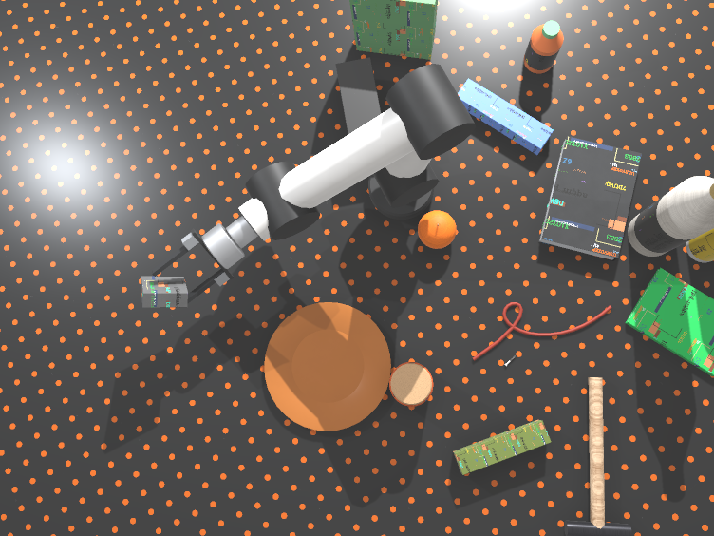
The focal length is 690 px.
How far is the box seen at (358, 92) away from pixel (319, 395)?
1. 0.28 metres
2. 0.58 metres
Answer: 2. 0.58 metres
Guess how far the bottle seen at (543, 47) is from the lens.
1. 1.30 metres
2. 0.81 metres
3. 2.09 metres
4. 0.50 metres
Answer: 1. 1.30 metres
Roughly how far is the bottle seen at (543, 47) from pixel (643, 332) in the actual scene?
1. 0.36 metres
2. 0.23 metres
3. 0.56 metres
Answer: 3. 0.56 metres
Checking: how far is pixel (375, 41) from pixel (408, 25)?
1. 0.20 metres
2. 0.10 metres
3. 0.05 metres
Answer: 2. 0.10 metres
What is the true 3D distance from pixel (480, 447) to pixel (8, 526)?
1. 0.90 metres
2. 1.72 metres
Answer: 1. 0.90 metres
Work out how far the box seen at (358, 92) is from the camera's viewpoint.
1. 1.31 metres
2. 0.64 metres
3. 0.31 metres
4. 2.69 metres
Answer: 1. 1.31 metres
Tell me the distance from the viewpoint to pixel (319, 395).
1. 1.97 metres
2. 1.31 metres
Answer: 2. 1.31 metres
